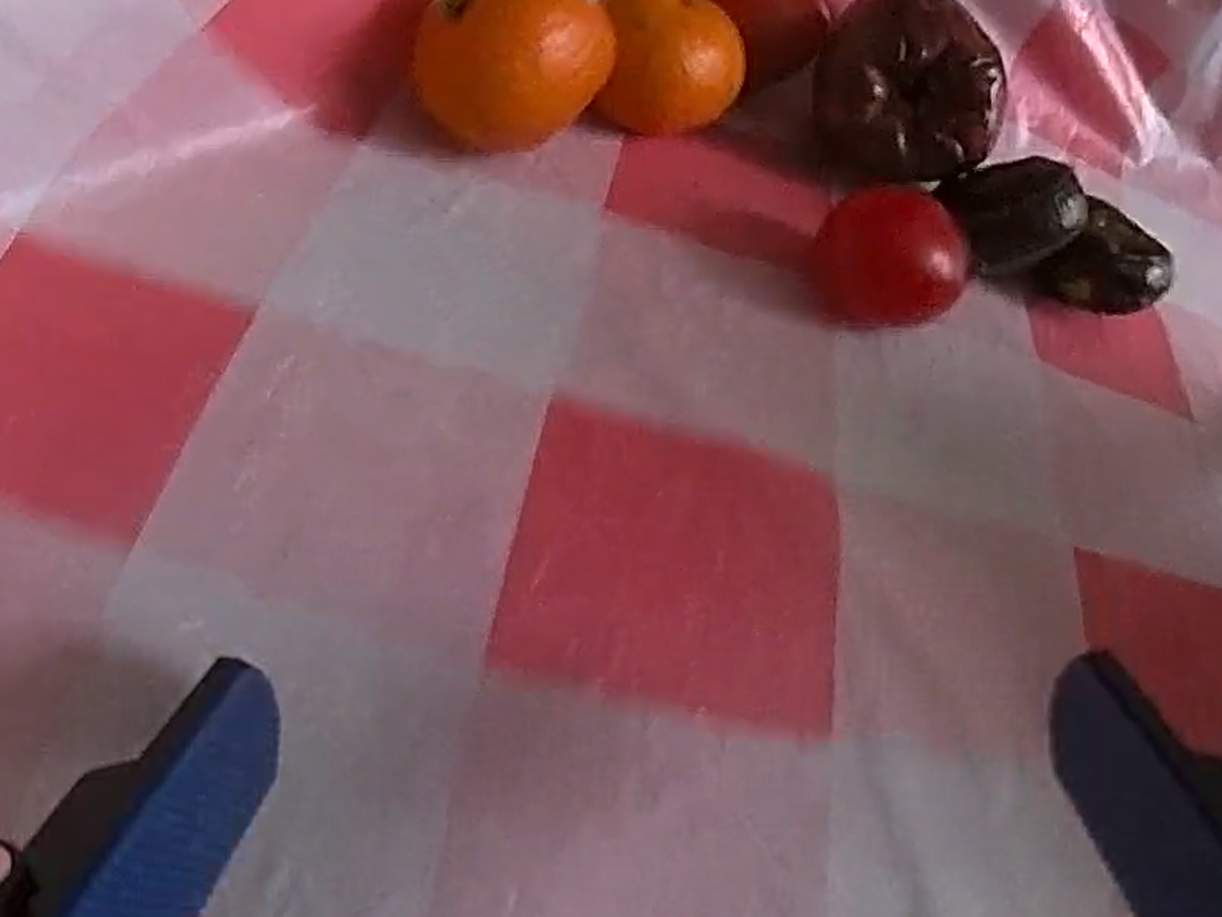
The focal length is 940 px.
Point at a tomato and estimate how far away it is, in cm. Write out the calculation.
Position in the image: (889, 257)
Edges: (807, 262), (967, 252)
Size in the image = sqrt((967 - 807)^2 + (262 - 252)^2) = 160 px
Real size ≈ 3.6 cm
Distance = focal length * real size / size in the image = 940 * 3.6 / 160 = 21.1 cm
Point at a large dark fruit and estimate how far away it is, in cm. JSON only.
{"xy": [909, 81], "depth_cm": 21.8}
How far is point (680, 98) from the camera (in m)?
0.22
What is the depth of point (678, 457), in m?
0.17
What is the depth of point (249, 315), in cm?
15.9
